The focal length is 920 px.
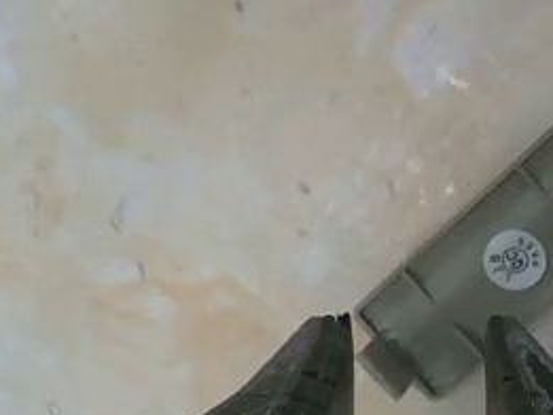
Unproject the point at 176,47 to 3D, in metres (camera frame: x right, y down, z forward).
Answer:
(-0.018, -0.030, 0.179)

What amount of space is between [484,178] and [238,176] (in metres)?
0.05

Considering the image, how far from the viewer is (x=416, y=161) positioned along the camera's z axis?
0.17 meters

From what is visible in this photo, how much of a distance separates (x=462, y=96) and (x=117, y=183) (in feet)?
0.23

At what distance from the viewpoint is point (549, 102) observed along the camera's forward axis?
15.4 cm

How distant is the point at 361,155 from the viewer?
0.17m

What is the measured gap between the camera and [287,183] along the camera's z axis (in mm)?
176

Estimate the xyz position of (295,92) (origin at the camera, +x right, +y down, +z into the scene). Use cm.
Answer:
(0.4, -2.1, 17.2)

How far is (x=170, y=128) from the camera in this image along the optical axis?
183 millimetres

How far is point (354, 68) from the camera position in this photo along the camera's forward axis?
16.7cm

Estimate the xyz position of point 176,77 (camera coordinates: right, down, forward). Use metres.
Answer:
(-0.018, -0.025, 0.180)

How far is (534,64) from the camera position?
0.505ft

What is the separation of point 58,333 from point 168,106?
5.5cm

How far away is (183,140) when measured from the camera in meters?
0.18

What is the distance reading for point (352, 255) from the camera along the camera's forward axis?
17.3cm

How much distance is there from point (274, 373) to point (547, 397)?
3.4 cm
